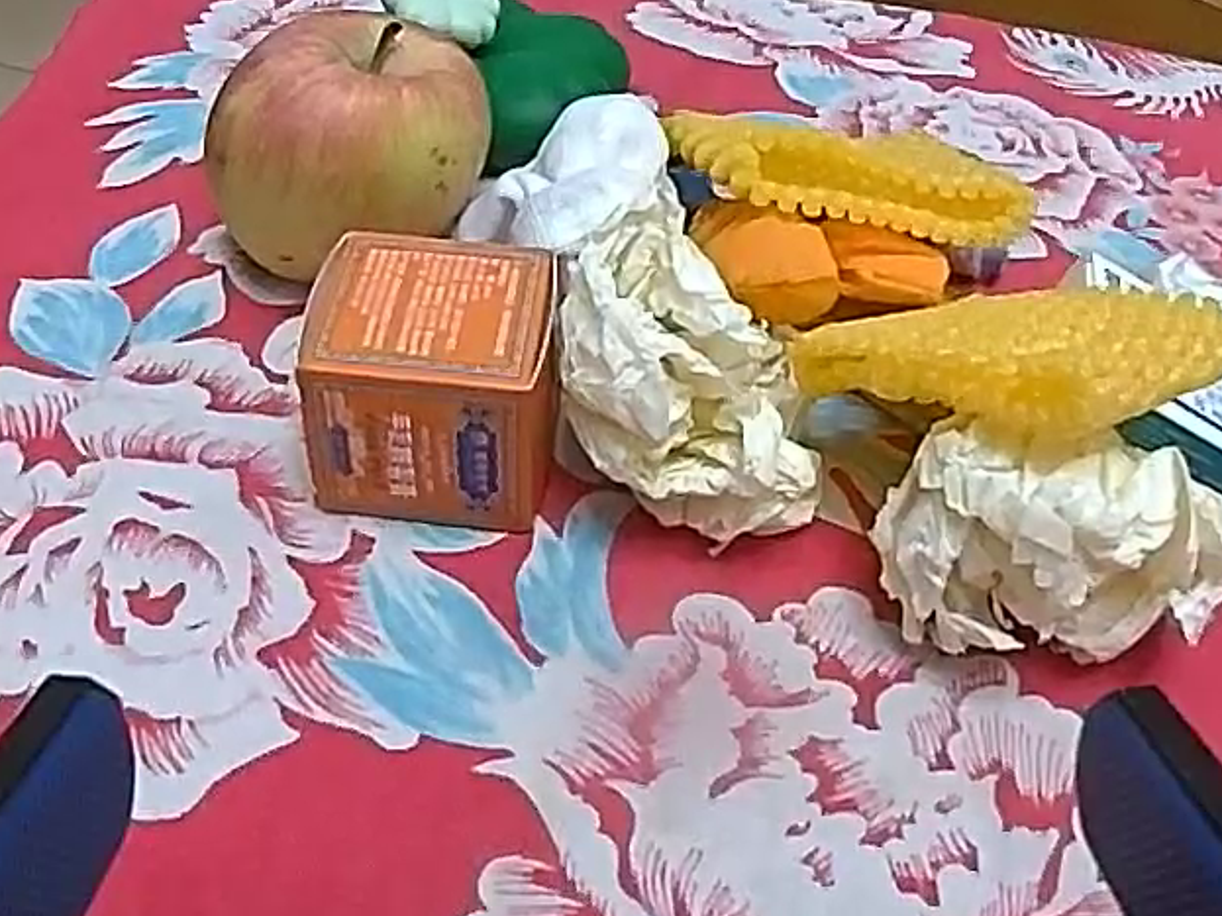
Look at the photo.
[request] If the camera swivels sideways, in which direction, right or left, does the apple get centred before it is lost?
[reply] left
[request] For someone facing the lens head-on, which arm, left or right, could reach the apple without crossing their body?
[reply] right
